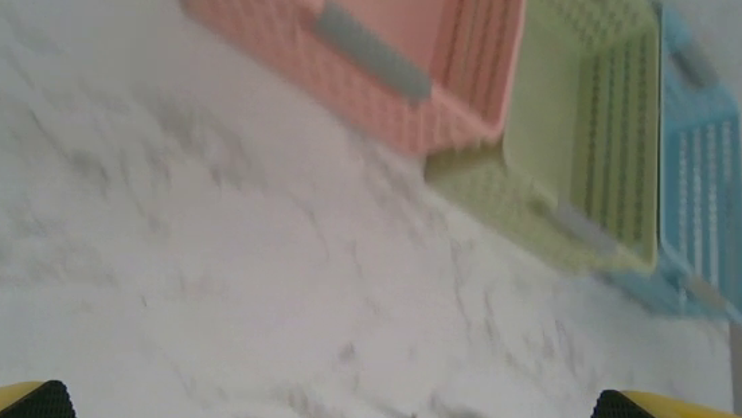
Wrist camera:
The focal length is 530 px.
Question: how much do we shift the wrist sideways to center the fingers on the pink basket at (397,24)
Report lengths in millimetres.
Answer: right 47 mm

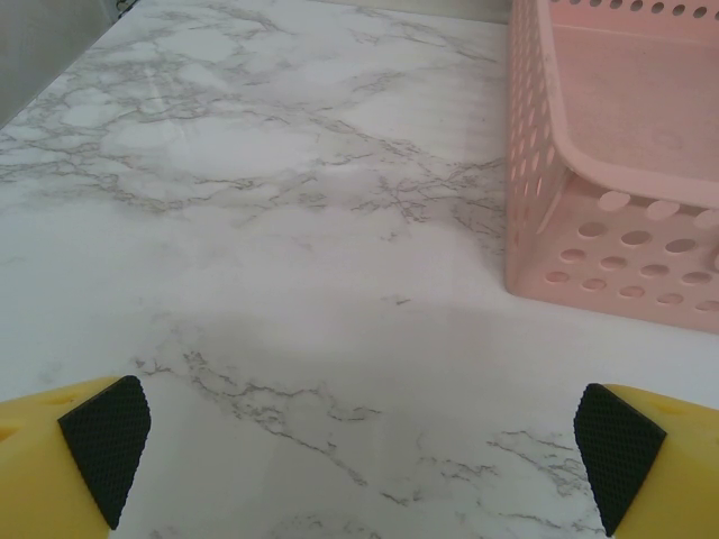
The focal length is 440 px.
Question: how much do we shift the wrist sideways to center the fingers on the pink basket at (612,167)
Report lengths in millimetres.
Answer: right 71 mm

